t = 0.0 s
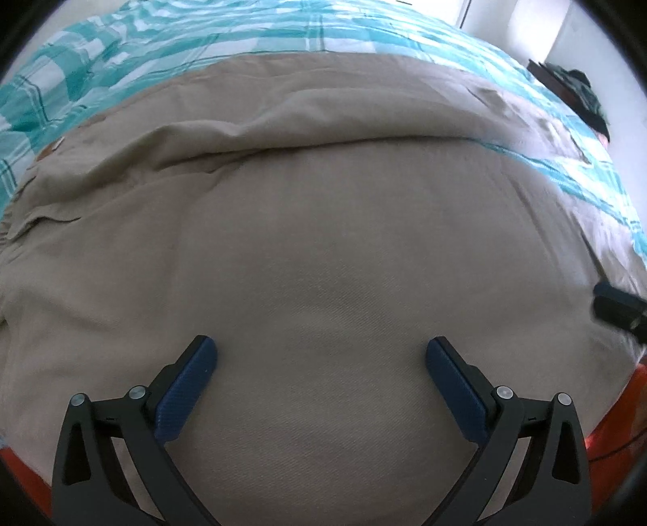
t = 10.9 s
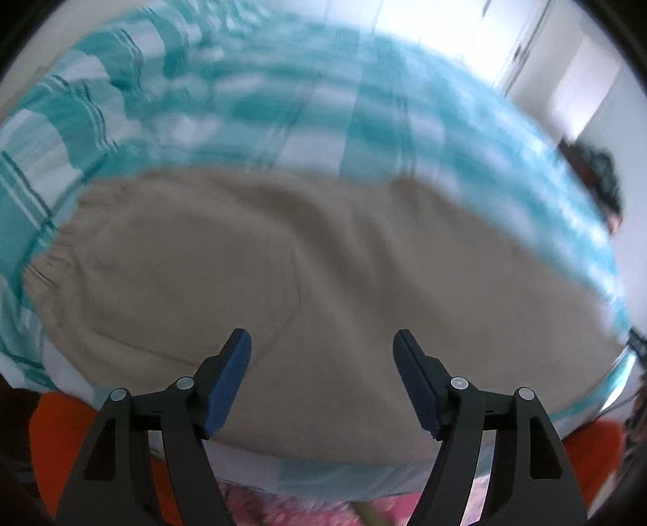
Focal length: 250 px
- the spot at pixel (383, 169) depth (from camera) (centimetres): 29.2
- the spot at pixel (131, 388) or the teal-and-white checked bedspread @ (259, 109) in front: spot at pixel (131, 388)
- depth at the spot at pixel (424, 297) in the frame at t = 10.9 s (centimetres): 19.5
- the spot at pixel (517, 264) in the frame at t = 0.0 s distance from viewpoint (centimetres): 11.8
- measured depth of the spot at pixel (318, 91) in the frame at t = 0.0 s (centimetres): 15.0
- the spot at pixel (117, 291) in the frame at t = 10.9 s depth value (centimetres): 12.3
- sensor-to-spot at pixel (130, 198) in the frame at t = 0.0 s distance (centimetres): 12.0
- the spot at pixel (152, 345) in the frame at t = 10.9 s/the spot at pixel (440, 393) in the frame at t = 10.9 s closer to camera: spot at pixel (440, 393) in the frame at t = 10.9 s
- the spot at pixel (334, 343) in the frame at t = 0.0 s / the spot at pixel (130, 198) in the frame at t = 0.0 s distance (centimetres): 14.8
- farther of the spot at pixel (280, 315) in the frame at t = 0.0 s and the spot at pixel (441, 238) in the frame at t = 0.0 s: spot at pixel (441, 238) in the frame at t = 0.0 s
